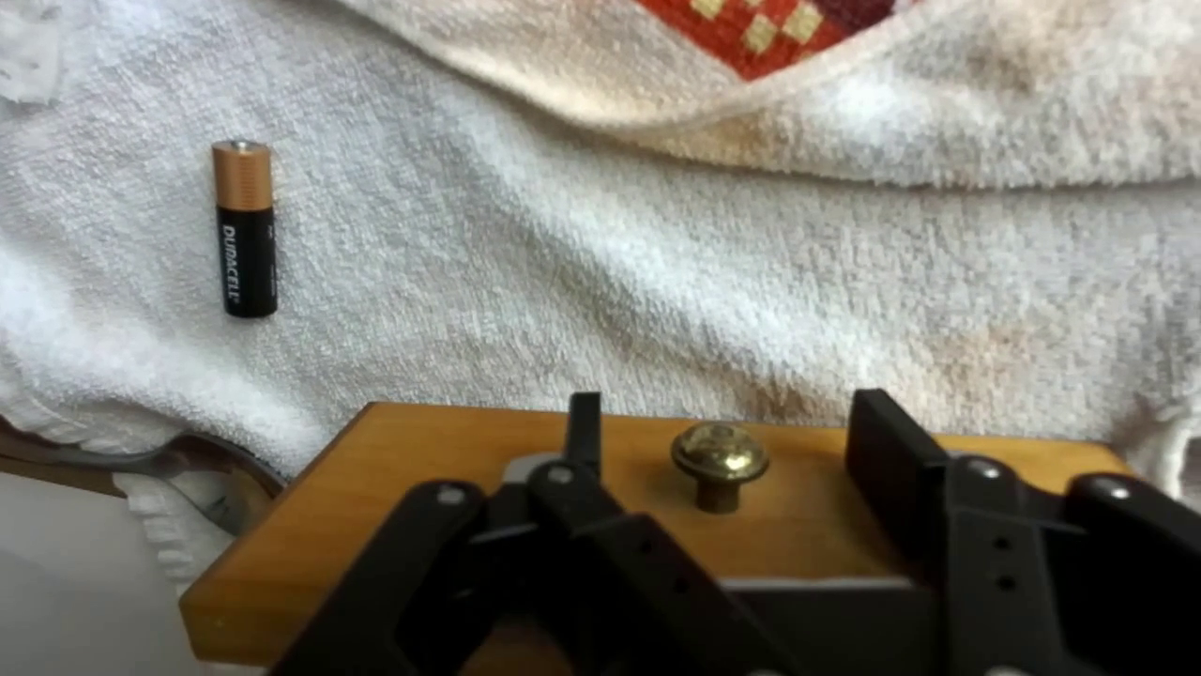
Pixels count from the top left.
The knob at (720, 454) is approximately 0.7 in in width.
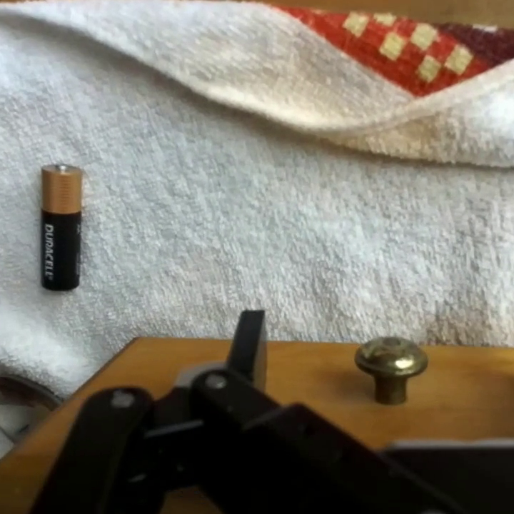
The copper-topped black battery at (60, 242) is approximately 0.6 in in width.
